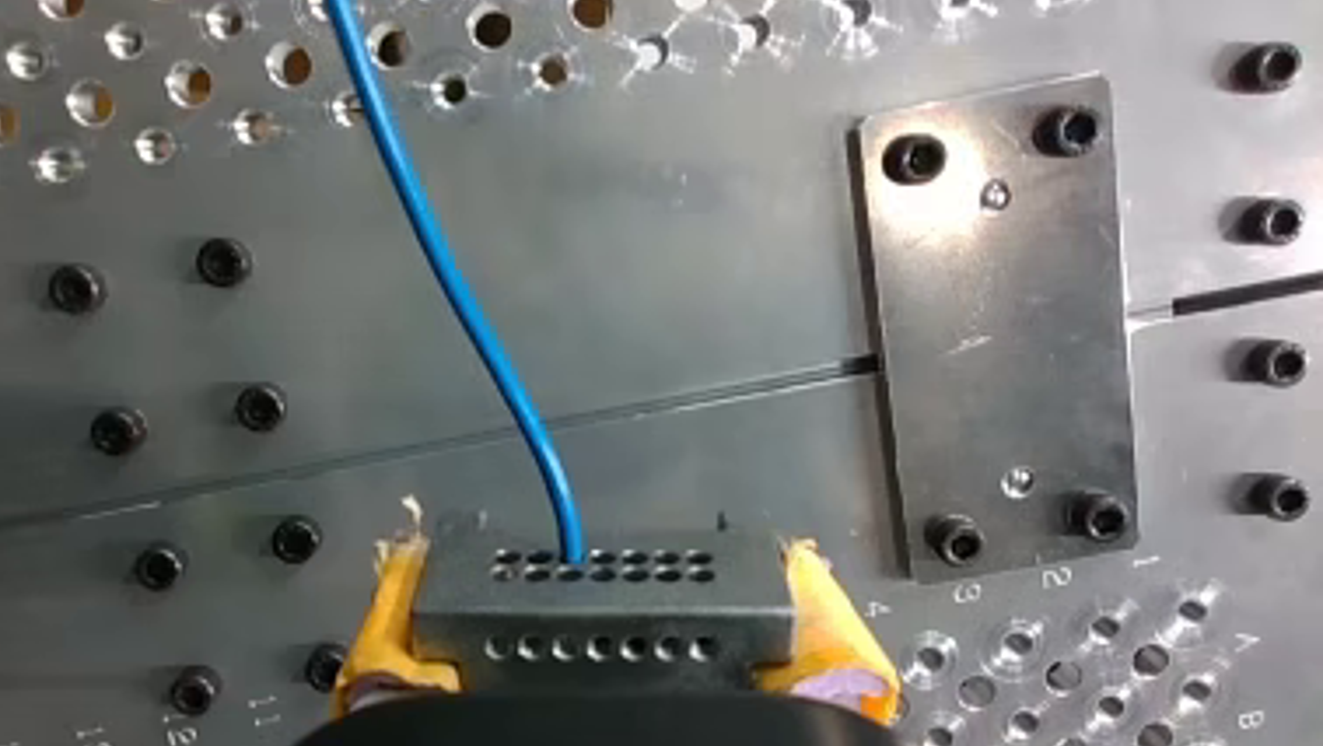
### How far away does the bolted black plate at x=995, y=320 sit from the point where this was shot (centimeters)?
About 21.8 cm

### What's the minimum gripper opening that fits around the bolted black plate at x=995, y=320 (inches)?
About 2.0 in

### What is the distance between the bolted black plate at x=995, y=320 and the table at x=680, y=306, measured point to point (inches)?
About 2.6 in

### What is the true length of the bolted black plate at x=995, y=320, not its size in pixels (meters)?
About 0.099 m

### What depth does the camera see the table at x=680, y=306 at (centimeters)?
About 22.0 cm

